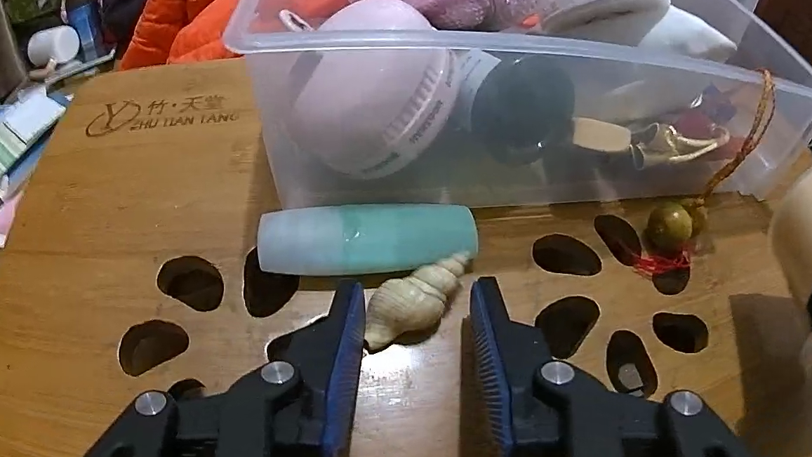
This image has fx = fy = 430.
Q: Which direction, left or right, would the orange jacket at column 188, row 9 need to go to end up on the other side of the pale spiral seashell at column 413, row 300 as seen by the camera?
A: Right
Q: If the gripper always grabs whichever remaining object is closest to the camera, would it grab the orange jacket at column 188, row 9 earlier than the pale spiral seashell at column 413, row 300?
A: No
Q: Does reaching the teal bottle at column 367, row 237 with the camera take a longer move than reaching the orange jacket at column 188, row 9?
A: No
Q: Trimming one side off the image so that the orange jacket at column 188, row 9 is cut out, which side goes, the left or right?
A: Left
